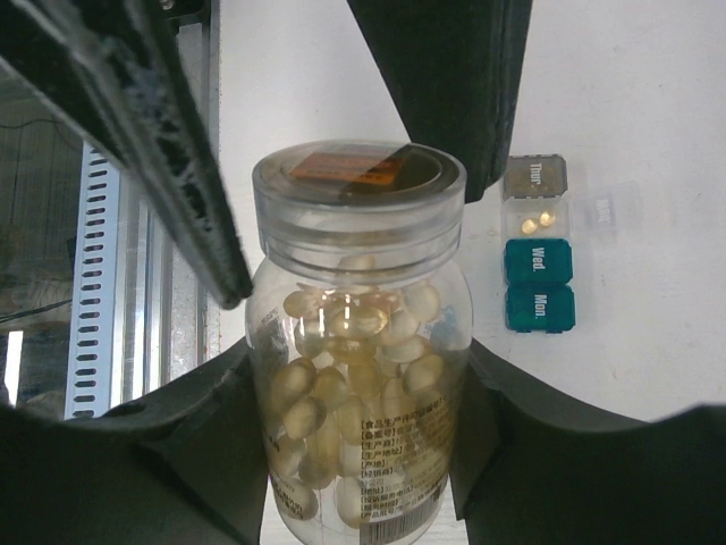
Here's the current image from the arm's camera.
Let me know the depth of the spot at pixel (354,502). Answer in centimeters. around 9.7 cm
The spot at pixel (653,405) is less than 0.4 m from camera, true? yes
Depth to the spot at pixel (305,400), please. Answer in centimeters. around 8.5 cm
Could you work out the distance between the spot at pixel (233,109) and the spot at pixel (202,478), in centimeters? around 33.8 cm
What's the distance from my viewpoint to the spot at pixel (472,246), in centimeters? around 30.4 cm
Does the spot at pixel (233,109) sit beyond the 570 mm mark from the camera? no
